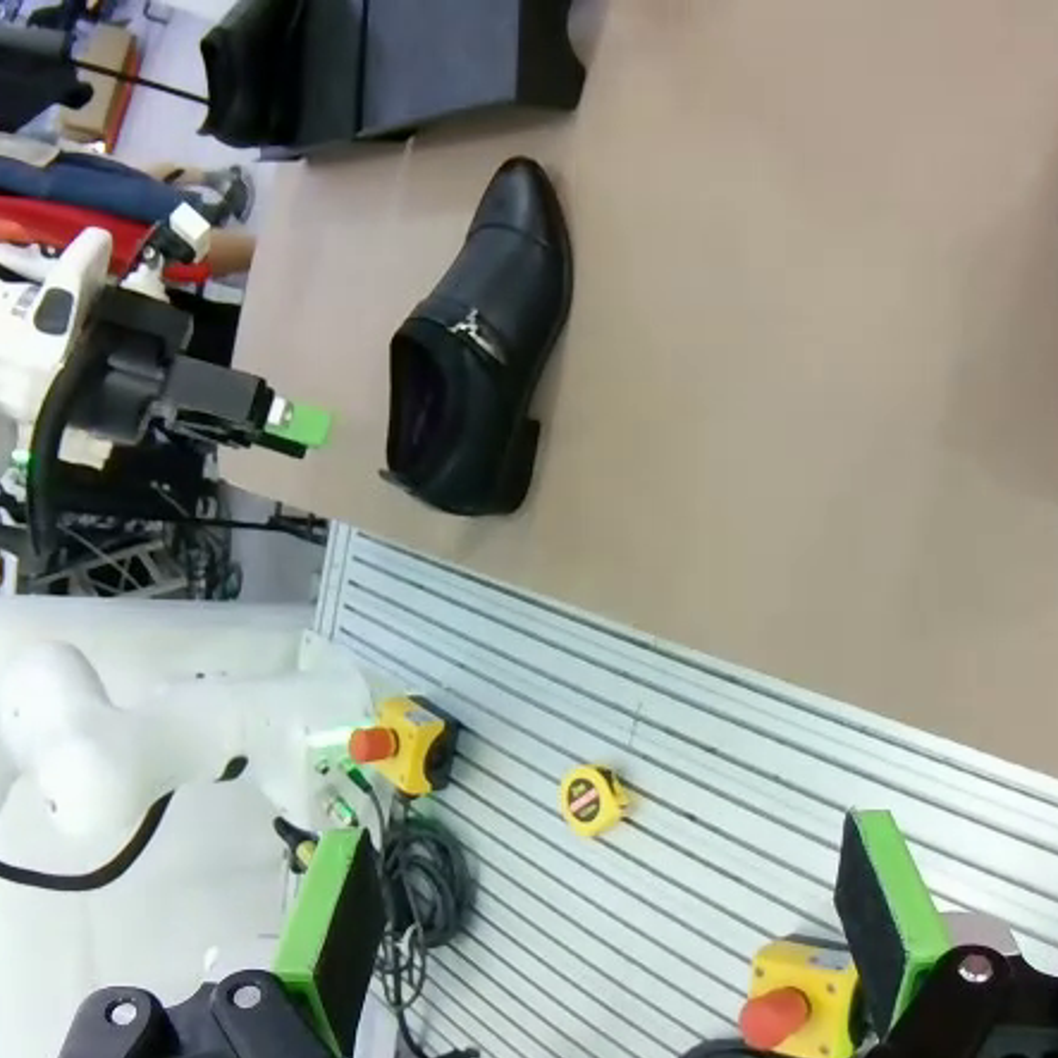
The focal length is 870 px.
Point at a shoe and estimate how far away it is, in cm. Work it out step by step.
Location: (476, 345)
Opposite edges: (409, 317), (551, 350)
Size in the image = √((551 - 409)² + (350 - 317)²) = 146 px
True size ≈ 10.3 cm
Distance = focal length × true size / size in the image = 870 × 10.3 / 146 = 61.4 cm
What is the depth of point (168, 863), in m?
1.789
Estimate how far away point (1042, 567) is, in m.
0.390
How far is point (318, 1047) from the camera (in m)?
0.090
